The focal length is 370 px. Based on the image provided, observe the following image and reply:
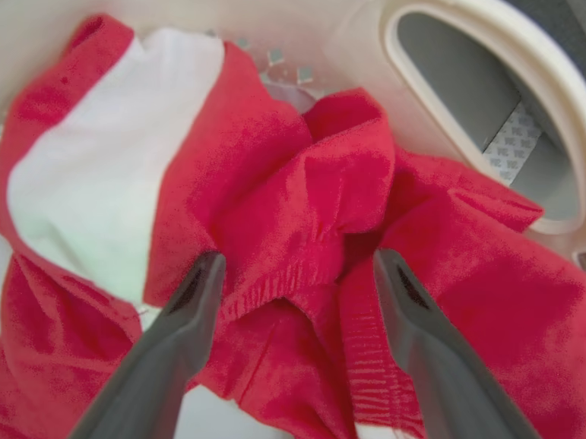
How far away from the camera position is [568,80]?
9.2 cm

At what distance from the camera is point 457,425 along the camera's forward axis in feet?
0.20

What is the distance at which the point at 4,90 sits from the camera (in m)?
0.11

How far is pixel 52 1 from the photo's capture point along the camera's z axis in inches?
3.79

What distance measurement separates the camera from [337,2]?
4.33 inches

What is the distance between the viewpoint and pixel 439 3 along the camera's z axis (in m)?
0.10

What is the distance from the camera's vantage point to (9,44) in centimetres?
9.8

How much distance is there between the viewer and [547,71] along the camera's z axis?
92 mm

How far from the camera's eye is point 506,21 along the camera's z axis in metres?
0.09
